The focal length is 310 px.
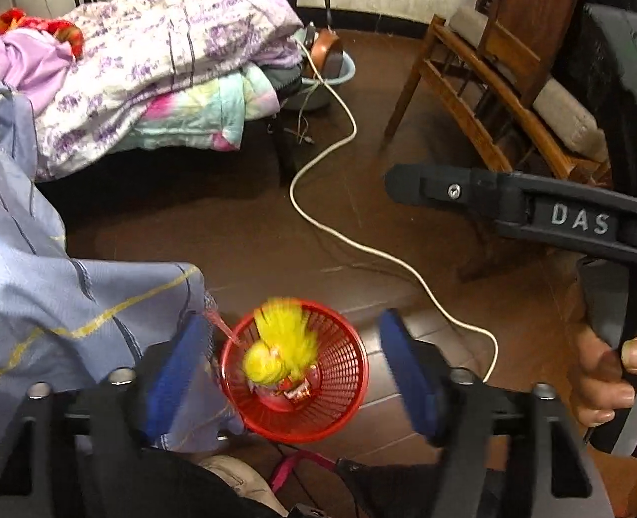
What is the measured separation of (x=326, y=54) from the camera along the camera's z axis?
0.740 metres

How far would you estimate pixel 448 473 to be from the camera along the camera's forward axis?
0.048m

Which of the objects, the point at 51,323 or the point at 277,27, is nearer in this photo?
the point at 51,323

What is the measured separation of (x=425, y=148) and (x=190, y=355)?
1016 millimetres

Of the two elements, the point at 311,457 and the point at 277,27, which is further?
the point at 311,457

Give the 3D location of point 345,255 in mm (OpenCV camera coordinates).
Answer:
(62, -7, 704)

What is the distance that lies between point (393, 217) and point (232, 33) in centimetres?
57.6

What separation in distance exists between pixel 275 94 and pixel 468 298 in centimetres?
64.7

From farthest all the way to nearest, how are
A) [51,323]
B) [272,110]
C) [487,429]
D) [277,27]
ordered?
1. [272,110]
2. [277,27]
3. [51,323]
4. [487,429]

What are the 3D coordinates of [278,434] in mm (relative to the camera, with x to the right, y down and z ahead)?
(-49, 239, 367)

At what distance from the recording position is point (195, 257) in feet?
2.070

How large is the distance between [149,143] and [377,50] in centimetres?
127.9

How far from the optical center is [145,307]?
225mm

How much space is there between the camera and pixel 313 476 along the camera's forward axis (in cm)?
48.8

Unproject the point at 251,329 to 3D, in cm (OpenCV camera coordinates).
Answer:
(-10.1, 10.9, 45.5)

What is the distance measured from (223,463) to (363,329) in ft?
1.275

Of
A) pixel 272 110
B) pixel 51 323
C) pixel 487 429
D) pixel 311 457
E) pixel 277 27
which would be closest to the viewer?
pixel 487 429

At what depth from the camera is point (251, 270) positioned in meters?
0.646

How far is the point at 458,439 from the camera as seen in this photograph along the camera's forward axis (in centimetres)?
5.5

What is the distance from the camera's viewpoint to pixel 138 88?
36.8 centimetres

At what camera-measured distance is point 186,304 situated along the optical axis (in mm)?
315

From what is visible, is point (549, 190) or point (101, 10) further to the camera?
point (101, 10)

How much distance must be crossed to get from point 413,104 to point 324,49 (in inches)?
19.06
